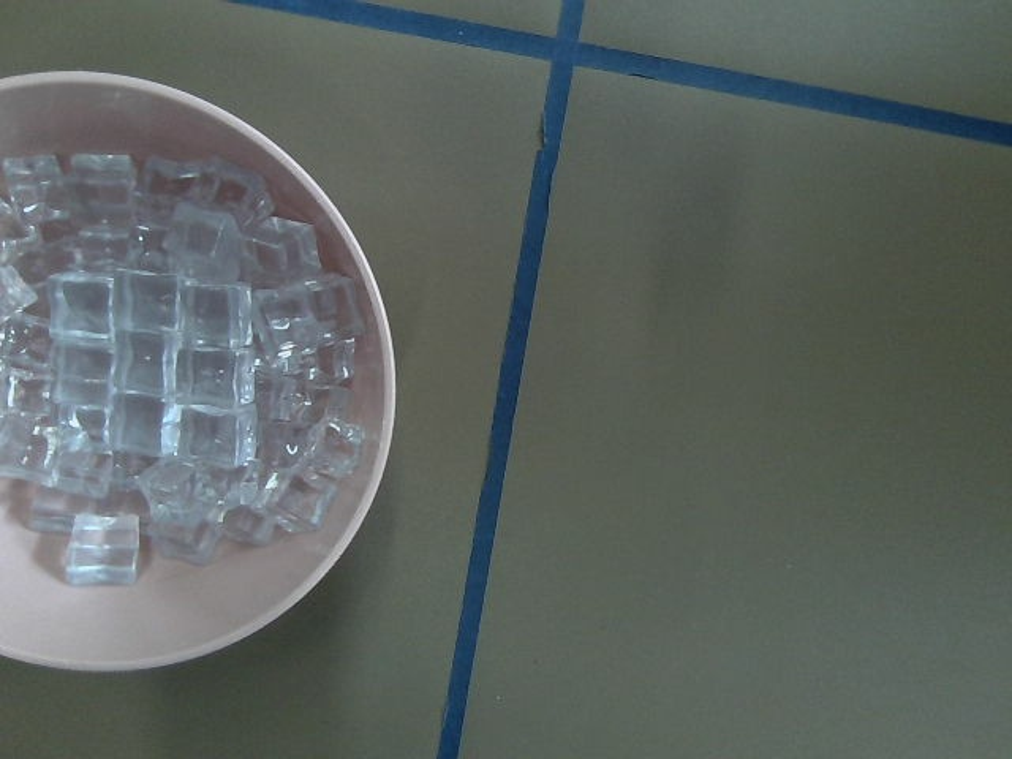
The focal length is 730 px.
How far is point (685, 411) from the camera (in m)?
0.351
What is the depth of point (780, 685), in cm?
36.8
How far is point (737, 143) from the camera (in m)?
0.339
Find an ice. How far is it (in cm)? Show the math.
Location: (103, 549)
Edges: (101, 516), (101, 582)
Size in the image = 582 − 516 = 66 px
Actual size ≈ 2.6 cm
Distance from the camera = focal length × actual size ÷ size in the image = 730 × 2.6 ÷ 66 = 28.8 cm
